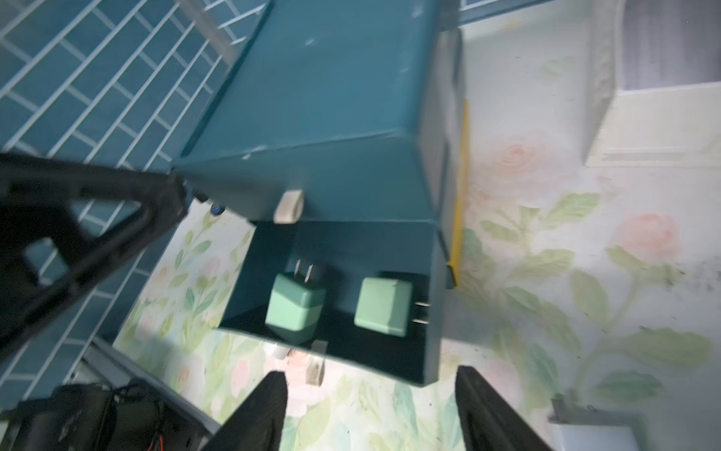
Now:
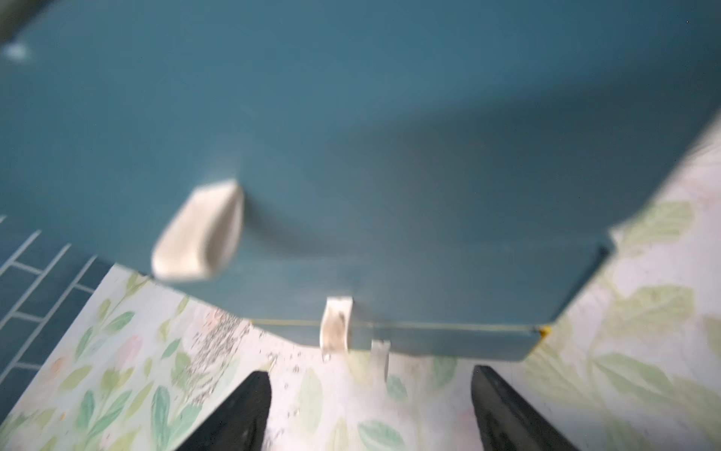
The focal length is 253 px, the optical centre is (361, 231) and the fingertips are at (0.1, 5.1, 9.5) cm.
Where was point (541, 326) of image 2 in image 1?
[448, 262]
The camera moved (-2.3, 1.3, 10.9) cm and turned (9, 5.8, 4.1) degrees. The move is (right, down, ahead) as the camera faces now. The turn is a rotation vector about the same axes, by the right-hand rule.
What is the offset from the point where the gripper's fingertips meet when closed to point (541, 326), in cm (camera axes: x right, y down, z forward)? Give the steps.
Match in image 1: (448, 262)
Lens distortion: small
Without the rotation = (448, 262) rotated by (-9, -5.8, -4.1) degrees = (426, 296)
Disparity in x = 426 - 541 = -115 px
Pixels from centre = 426 - 361 = 65 px
Depth = (focal length × move right - pixels from centre × move ahead) / disparity = (253 × (-2.3) - 65 × 10.9) / (-115) = (-581.9 - 708.5) / (-115) = -1290.4 / (-115) = 11.2 cm
Right of the camera ≈ 8.0 cm
Down from the camera ≈ 3.9 cm
From the fingertips = (right, down, depth) - fingertips = (8.0, 3.9, 11.2) - (0.1, 5.1, 9.5) = (7.9, -1.2, 1.7) cm
Between the fingers? no
